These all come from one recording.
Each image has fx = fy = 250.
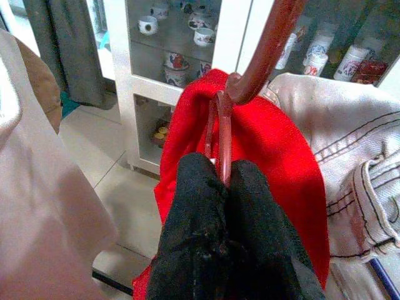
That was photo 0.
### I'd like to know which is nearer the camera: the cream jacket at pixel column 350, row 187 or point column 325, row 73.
the cream jacket at pixel column 350, row 187

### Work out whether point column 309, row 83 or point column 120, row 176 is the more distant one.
point column 120, row 176

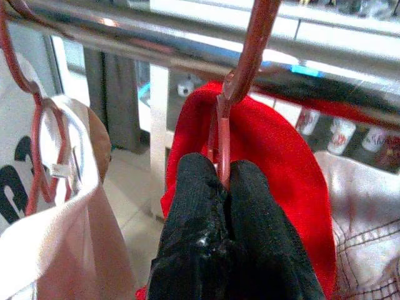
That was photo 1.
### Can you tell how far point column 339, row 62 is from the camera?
roughly 3.6in

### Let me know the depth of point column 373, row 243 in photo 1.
roughly 6.6in

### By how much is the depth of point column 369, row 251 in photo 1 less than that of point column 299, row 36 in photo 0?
17.7in

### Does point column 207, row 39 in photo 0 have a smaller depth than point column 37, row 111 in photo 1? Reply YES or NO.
NO

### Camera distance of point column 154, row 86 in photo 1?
roughly 29.1in

